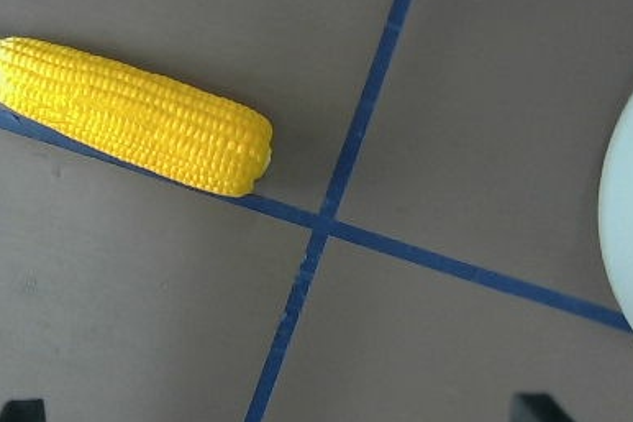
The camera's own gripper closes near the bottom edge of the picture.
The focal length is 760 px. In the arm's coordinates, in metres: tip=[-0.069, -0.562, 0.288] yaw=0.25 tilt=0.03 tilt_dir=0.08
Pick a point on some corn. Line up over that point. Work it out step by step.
Corn: pixel (163, 125)
Spot straight below the gripper: (223, 195)
Offset right in the picture ≈ -0.031 m
Offset up in the picture ≈ 0.040 m
Picture right, in the arm's axes = (cos(yaw), sin(yaw)) = (cos(0.25), sin(0.25)) = (0.969, 0.247)
Picture up, in the arm's axes = (-sin(yaw), cos(yaw)) = (-0.247, 0.969)
Move = offset right · picture right + offset up · picture up = -0.031 · (0.969, 0.247) + 0.040 · (-0.247, 0.969) = (-0.040, 0.031) m
New position = tip + move = (-0.069, -0.562) + (-0.040, 0.031) = (-0.109, -0.531) m
Length of the move = √((-0.040)² + 0.031²) = 0.051 m
Lined up before moving (within 0.02 m)? 0.051 ≥ 0.02, so no
